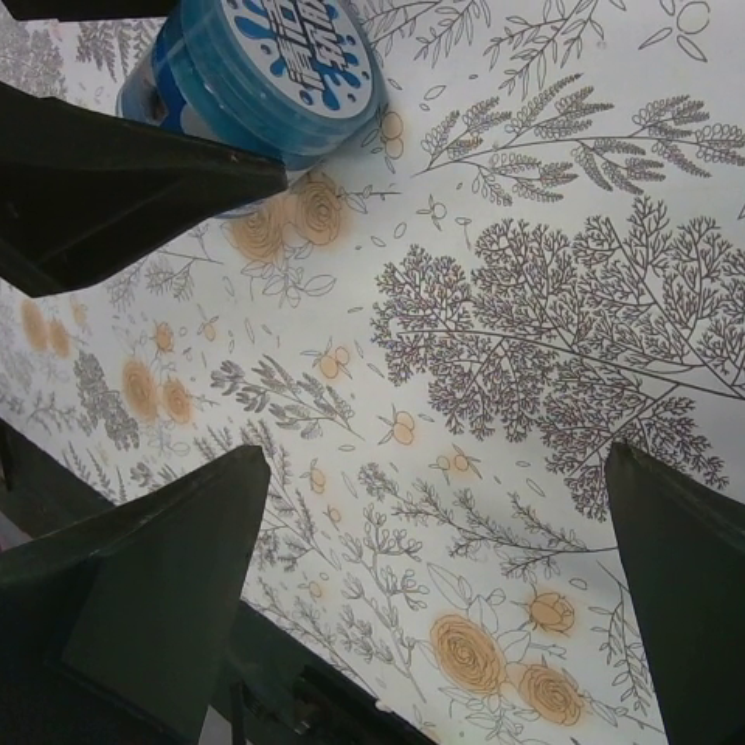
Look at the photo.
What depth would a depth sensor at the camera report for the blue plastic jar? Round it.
around 0.18 metres
